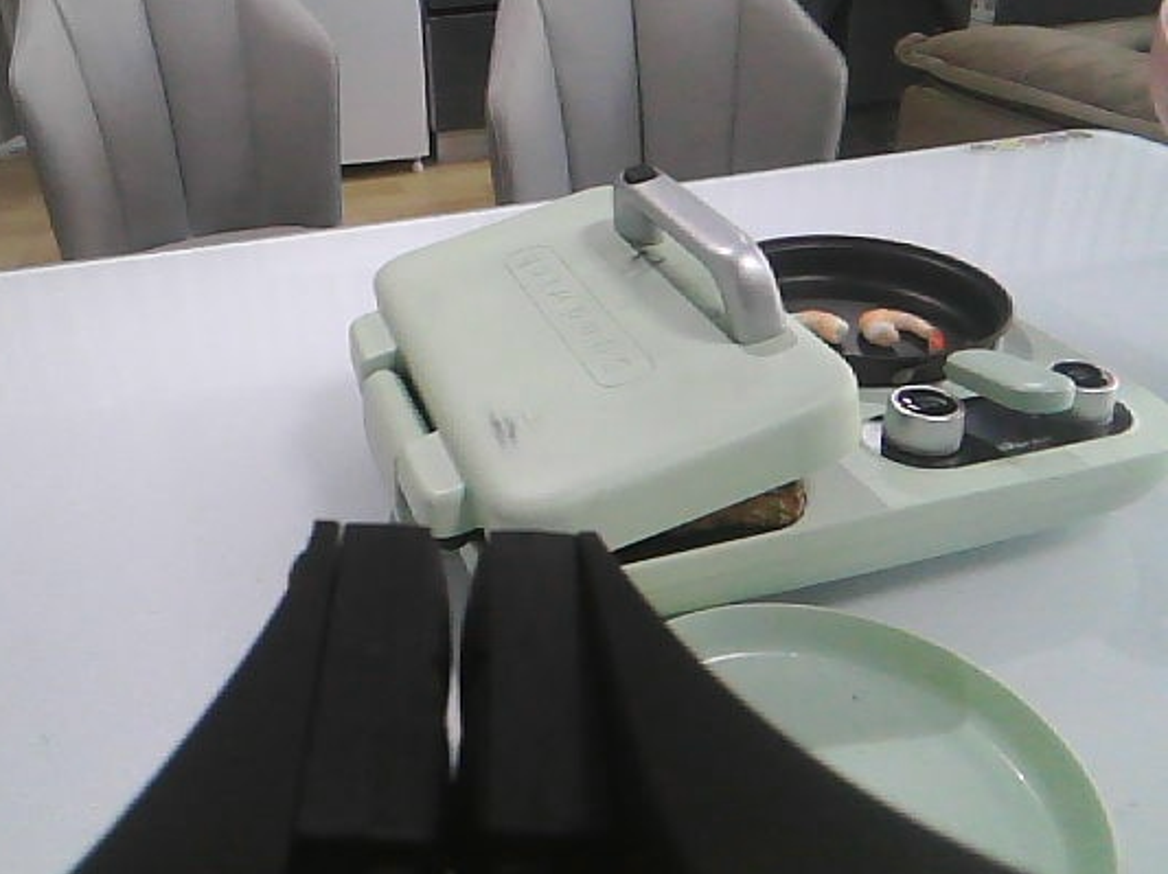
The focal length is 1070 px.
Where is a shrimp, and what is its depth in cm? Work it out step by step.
Location: (884, 325)
Edge pixels: (859, 324), (944, 333)
Size in pixels = sqrt((944 - 859)**2 + (333 - 324)**2) = 85 px
Physical size ~ 4.5 cm
Depth = focal length * physical size / size in pixels = 1070 * 4.5 / 85 = 56.6 cm
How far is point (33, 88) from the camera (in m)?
1.53
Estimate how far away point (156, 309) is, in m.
0.81
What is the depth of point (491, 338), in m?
0.52
